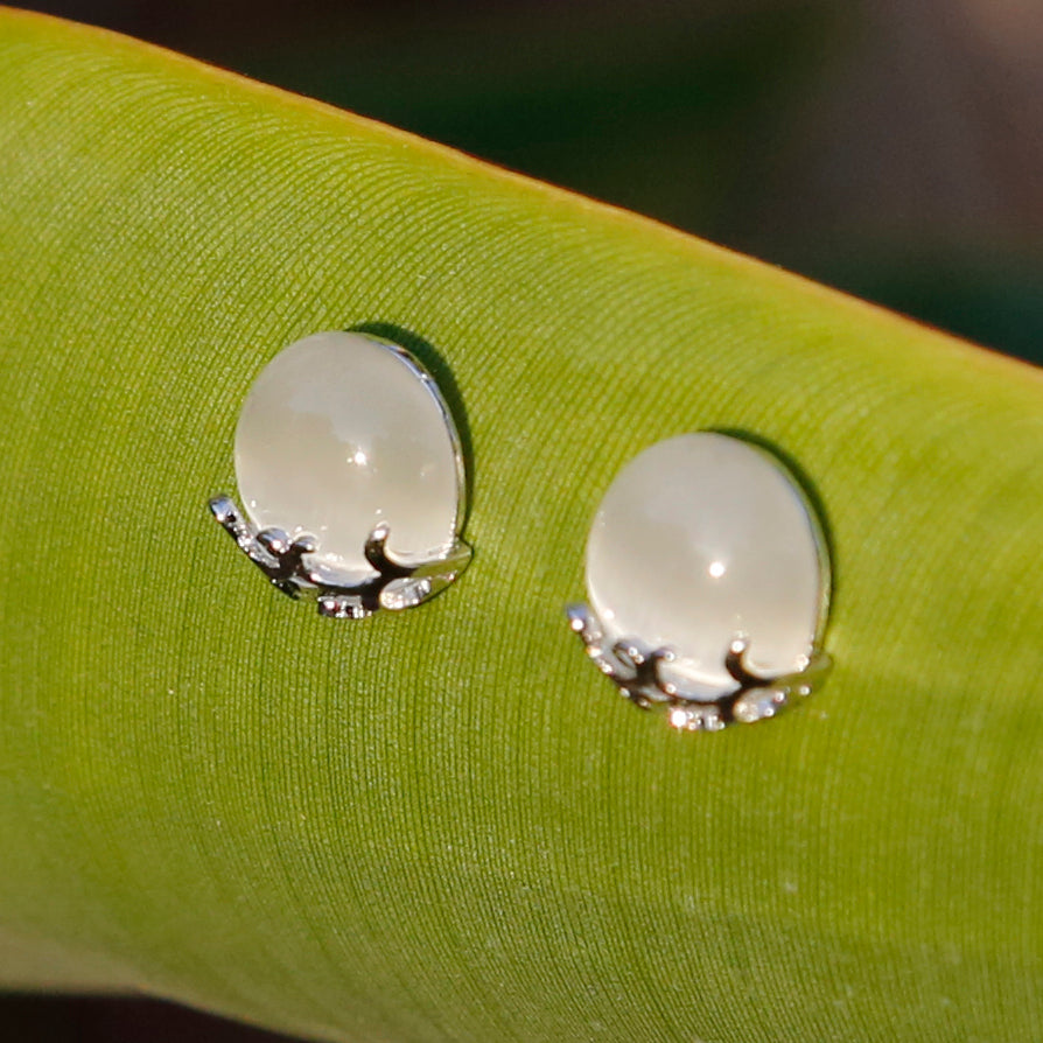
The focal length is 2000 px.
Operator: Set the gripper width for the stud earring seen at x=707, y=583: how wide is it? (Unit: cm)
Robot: It's about 1.1 cm across.
